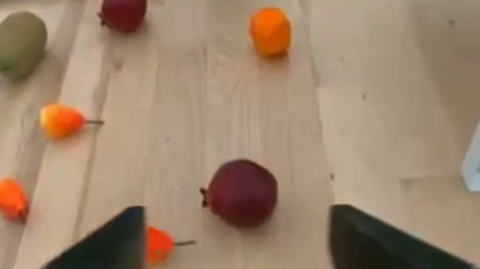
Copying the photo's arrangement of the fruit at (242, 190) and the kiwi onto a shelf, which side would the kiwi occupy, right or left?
Left

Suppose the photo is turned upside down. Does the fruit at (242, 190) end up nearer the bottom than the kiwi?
No

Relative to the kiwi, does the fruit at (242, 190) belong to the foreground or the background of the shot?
The foreground

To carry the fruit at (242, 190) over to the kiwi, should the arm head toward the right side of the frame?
No

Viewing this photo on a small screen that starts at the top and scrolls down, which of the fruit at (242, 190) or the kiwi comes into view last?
The fruit

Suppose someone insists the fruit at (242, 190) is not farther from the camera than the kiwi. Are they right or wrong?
Right

